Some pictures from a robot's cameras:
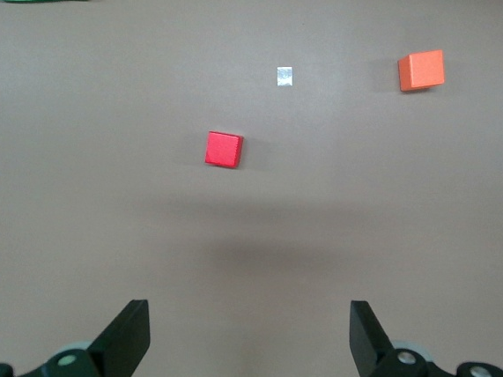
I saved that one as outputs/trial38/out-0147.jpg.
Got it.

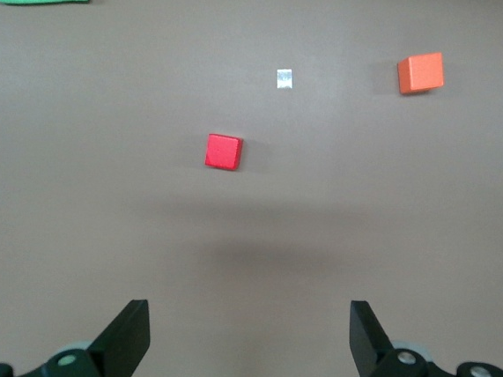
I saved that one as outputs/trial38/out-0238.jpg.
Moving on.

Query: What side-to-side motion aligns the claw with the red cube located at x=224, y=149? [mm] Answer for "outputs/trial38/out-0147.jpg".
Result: 64 to the left
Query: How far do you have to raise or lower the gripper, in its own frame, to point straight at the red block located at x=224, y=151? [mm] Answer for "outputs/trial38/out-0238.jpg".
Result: 73 up
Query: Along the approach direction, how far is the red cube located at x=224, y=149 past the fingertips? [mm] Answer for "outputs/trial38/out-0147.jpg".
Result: 369
